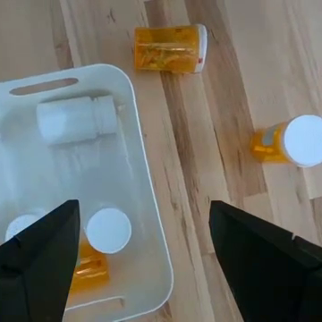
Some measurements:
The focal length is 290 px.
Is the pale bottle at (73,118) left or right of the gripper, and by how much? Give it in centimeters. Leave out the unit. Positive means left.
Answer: +5.5
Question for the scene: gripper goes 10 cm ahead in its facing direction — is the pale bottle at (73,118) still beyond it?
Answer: Yes.
